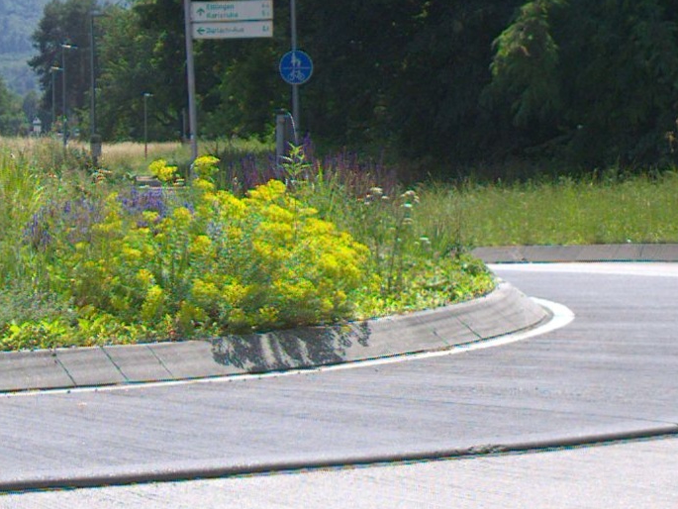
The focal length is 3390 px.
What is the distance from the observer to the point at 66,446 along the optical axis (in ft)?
44.2

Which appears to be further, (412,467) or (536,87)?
(536,87)

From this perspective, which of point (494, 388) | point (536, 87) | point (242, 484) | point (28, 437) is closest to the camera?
point (242, 484)

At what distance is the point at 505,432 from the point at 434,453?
85 centimetres

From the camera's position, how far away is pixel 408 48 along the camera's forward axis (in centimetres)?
6556

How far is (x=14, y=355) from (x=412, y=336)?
2.65 m

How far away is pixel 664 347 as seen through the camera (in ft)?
59.7

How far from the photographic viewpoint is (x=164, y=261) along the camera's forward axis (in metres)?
16.8

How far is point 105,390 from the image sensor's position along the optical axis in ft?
51.4

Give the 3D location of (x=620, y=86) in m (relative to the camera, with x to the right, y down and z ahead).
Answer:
(4.57, -2.72, 55.51)

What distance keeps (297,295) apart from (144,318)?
0.81m

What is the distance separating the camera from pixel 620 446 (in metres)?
13.6

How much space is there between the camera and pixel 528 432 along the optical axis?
13933 millimetres

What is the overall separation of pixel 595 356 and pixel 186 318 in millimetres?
2266

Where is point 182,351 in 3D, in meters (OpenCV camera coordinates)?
(-0.75, 0.46, 16.25)

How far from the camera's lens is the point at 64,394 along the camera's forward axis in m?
15.5

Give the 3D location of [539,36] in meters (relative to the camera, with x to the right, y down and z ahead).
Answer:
(3.18, -3.43, 53.89)

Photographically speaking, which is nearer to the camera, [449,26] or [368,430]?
[368,430]

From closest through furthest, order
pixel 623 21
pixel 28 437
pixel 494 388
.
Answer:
pixel 28 437
pixel 494 388
pixel 623 21

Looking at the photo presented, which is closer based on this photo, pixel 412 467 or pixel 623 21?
pixel 412 467

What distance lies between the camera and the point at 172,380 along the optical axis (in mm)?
15967

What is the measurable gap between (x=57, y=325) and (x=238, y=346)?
2.94 ft

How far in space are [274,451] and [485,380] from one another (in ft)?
10.7
